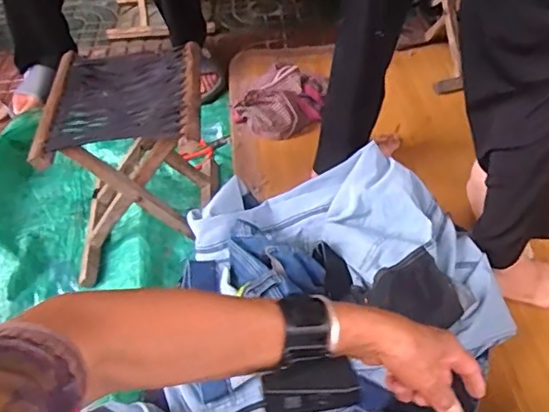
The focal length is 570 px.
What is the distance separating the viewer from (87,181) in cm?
125.6

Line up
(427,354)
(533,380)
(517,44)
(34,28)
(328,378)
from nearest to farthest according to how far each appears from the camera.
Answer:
(328,378) → (427,354) → (517,44) → (533,380) → (34,28)

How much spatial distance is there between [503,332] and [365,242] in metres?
0.252

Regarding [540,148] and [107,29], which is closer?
[540,148]

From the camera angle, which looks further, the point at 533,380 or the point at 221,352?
the point at 533,380

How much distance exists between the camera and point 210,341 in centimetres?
40.2

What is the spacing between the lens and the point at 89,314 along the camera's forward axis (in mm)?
371

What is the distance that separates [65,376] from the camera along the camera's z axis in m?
0.318

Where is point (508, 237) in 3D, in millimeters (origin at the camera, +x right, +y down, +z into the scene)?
(366, 50, 880)

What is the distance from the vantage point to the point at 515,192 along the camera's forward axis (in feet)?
2.738

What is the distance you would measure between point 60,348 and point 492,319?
2.272 feet

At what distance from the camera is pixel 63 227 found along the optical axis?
1133 millimetres

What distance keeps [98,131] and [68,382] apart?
64.2cm

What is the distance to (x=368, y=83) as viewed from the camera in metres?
1.029

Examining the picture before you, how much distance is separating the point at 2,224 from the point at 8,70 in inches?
23.60

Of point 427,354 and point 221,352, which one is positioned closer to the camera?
point 221,352

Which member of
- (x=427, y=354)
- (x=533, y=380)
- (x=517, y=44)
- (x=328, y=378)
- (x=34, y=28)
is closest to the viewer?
(x=328, y=378)

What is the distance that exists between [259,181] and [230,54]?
52.9cm

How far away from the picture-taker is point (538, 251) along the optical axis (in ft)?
3.346

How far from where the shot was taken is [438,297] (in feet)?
2.699

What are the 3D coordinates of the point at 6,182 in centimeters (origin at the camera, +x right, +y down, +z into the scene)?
(-57.8, -5.0, 123.4)

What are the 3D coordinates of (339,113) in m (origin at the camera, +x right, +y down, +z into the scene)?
(0.122, -0.173, 1.070)

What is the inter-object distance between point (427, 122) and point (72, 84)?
792 mm
